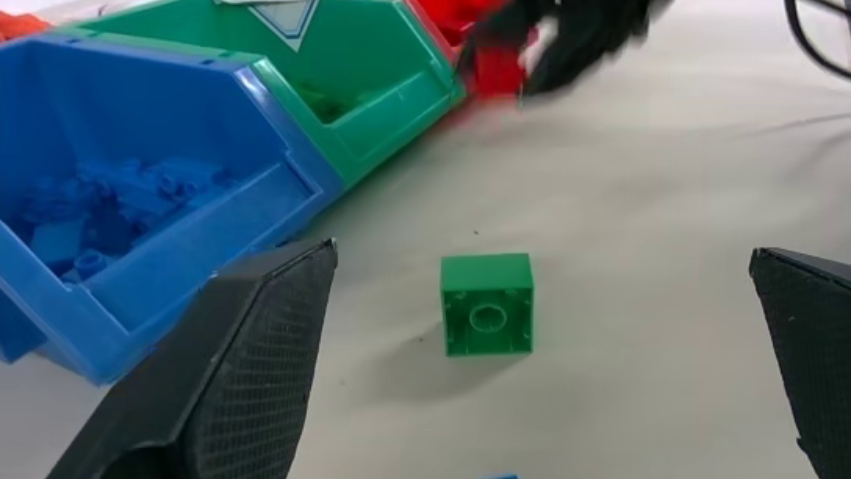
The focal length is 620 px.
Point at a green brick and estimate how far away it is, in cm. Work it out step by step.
Position in the image: (488, 291)
Opposite edges: (485, 255), (489, 355)
Apparent size = sqrt((489 - 485)**2 + (355 - 255)**2) = 100 px
Real size ~ 3.7 cm
Distance from the camera = focal length * real size / apparent size = 620 * 3.7 / 100 = 22.9 cm
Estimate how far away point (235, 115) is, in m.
0.270
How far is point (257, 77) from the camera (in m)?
0.267
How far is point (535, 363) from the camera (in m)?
0.220
